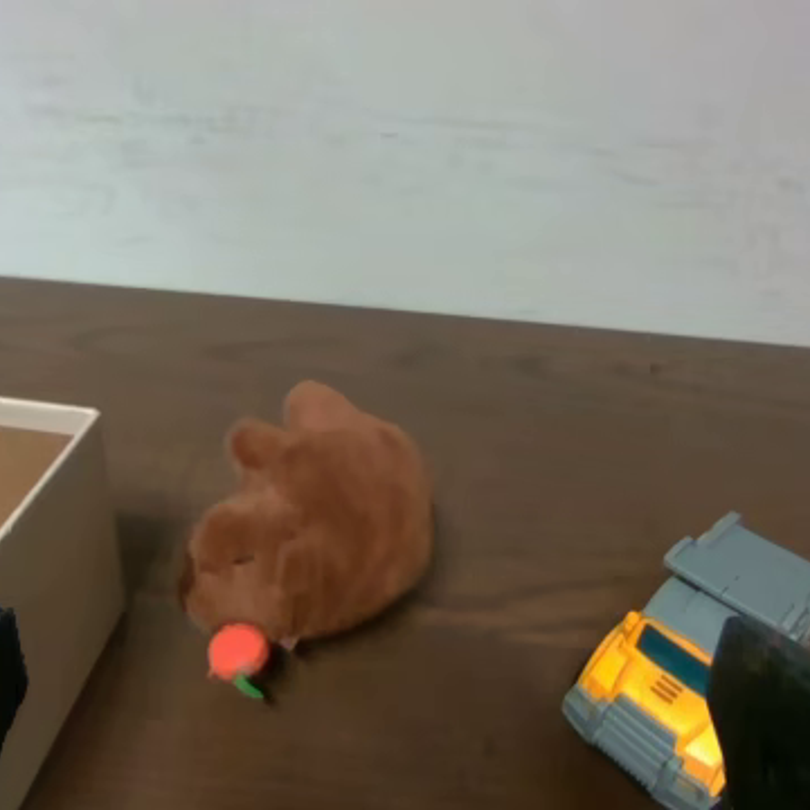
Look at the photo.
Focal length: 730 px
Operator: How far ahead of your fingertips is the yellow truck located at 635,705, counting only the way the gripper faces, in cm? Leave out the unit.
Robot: 10.9
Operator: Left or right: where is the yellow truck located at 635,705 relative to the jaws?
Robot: right
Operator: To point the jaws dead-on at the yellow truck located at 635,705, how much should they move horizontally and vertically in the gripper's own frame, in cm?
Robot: right by 9.4, down by 12.3
